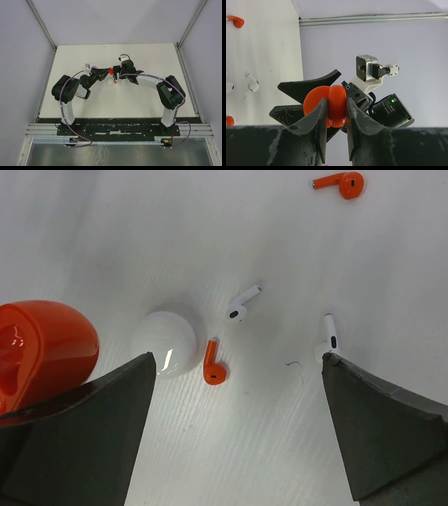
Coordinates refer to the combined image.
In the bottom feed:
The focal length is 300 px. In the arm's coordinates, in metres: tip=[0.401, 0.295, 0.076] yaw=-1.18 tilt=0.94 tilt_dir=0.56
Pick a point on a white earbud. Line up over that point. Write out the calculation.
White earbud: at (241, 301)
Spot straight below the gripper: (258, 351)
Gap right in the image ~ -0.011 m
Gap up in the image ~ 0.036 m
Image right, in the arm's axes = (cos(yaw), sin(yaw)) = (cos(-1.18), sin(-1.18)) = (0.381, -0.925)
Image up, in the arm's axes = (-sin(yaw), cos(yaw)) = (0.925, 0.381)
Move = gap right * image right + gap up * image up = -0.011 * (0.381, -0.925) + 0.036 * (0.925, 0.381) = (0.029, 0.024) m
New position = tip + move = (0.401, 0.295) + (0.029, 0.024) = (0.430, 0.319) m
Distance to move = sqrt(0.029**2 + 0.024**2) = 0.038 m
Already lined up (within 0.02 m)? 0.038 >= 0.02, so no
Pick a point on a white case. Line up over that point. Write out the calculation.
White case: at (164, 343)
Spot straight below the gripper: (258, 351)
Gap right in the image ~ -0.061 m
Gap up in the image ~ 0.006 m
Image right, in the arm's axes = (cos(yaw), sin(yaw)) = (cos(-1.18), sin(-1.18)) = (0.381, -0.925)
Image up, in the arm's axes = (-sin(yaw), cos(yaw)) = (0.925, 0.381)
Move = gap right * image right + gap up * image up = -0.061 * (0.381, -0.925) + 0.006 * (0.925, 0.381) = (-0.018, 0.059) m
New position = tip + move = (0.401, 0.295) + (-0.018, 0.059) = (0.383, 0.354) m
Distance to move = sqrt((-0.018)**2 + 0.059**2) = 0.062 m
Already lined up (within 0.02 m)? 0.062 >= 0.02, so no
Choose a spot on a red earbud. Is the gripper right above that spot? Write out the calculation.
Red earbud: at (214, 364)
Spot straight below the gripper: (258, 351)
Gap right in the image ~ -0.031 m
Gap up in the image ~ -0.009 m
Image right, in the arm's axes = (cos(yaw), sin(yaw)) = (cos(-1.18), sin(-1.18)) = (0.381, -0.925)
Image up, in the arm's axes = (-sin(yaw), cos(yaw)) = (0.925, 0.381)
Move = gap right * image right + gap up * image up = -0.031 * (0.381, -0.925) + (-0.009) * (0.925, 0.381) = (-0.020, 0.025) m
New position = tip + move = (0.401, 0.295) + (-0.020, 0.025) = (0.381, 0.320) m
Distance to move = sqrt((-0.020)**2 + 0.025**2) = 0.032 m
Lined up (within 0.02 m)? 0.032 >= 0.02, so no
